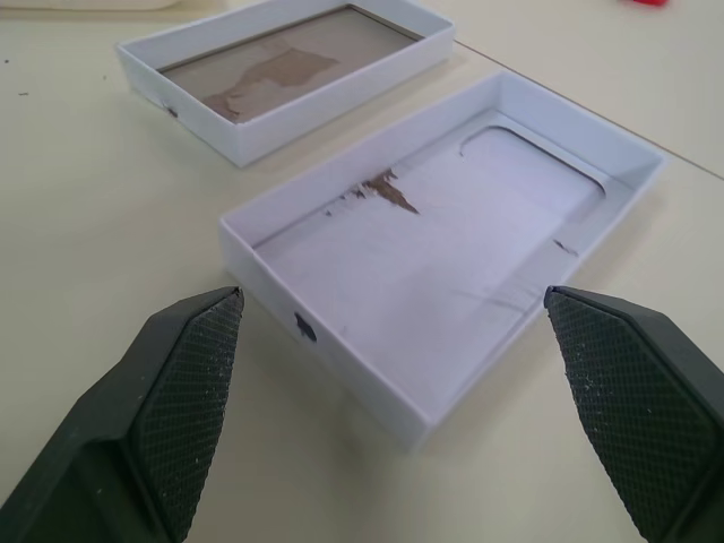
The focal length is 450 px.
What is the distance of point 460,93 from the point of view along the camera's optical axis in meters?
0.256

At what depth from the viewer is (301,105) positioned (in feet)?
0.767

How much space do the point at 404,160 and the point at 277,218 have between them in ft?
0.291

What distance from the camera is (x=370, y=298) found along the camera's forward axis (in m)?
0.186

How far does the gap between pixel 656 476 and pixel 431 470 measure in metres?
0.087

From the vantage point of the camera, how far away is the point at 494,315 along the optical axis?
0.185 m

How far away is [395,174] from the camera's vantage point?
238mm

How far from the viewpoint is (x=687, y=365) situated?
0.212 feet

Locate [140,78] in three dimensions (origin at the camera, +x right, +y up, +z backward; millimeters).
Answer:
(-121, 108, -249)

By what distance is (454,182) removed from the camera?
240 millimetres

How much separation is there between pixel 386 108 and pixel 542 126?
0.096 meters

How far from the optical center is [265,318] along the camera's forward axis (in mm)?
175

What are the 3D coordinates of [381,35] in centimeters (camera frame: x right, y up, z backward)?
(1.9, 17.7, -33.3)

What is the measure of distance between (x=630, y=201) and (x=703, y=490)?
0.683 ft

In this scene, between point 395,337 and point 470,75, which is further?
point 470,75

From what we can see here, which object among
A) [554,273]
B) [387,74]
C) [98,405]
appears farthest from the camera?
[387,74]

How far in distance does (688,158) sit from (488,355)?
227 millimetres

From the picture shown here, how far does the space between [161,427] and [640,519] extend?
74 mm

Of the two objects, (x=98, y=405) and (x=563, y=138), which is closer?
(x=98, y=405)

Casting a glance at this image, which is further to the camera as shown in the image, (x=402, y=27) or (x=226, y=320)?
(x=402, y=27)

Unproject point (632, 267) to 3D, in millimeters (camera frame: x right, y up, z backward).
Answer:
(133, 2, -213)

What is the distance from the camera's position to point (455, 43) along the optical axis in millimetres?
349

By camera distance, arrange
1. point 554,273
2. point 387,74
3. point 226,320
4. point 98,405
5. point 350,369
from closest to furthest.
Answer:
point 98,405 → point 226,320 → point 350,369 → point 554,273 → point 387,74
